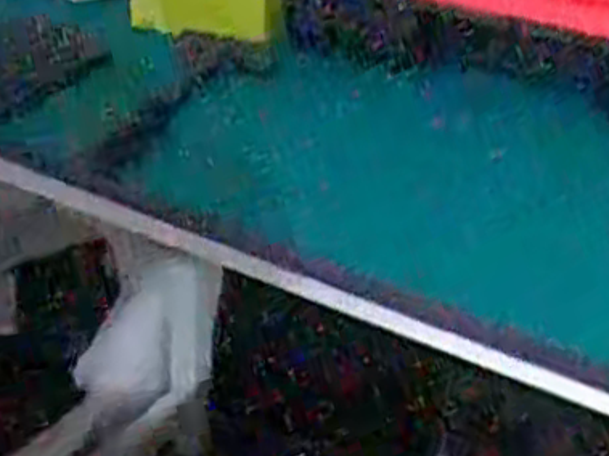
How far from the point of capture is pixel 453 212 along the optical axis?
848 millimetres

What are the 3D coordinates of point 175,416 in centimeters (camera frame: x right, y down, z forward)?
(-15.8, 23.2, 138.4)

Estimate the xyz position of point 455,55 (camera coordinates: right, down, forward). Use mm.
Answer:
(103, -118, 754)

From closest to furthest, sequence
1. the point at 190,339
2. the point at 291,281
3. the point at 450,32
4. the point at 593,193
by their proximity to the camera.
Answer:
the point at 291,281, the point at 450,32, the point at 593,193, the point at 190,339

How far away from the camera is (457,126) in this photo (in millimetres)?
800

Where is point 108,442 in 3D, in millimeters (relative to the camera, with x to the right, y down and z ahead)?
(-228, 250, 1314)

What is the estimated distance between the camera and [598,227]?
842 millimetres

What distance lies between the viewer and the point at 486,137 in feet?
2.623

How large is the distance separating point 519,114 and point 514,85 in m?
0.029

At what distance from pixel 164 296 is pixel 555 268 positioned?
54.3 cm

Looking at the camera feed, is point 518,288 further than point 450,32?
Yes

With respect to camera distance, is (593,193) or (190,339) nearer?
(593,193)

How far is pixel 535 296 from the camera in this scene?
0.883 meters

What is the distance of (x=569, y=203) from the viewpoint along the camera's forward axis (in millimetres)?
838

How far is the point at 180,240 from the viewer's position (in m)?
0.705

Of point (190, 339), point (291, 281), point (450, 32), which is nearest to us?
point (291, 281)

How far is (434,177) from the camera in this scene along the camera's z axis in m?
0.832

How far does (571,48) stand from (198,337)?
2.299 ft

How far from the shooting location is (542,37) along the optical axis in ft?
2.450

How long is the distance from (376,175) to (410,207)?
3.7 centimetres

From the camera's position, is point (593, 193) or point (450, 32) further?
point (593, 193)

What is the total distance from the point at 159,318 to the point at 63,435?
16.8 centimetres

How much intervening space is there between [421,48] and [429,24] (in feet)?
0.067
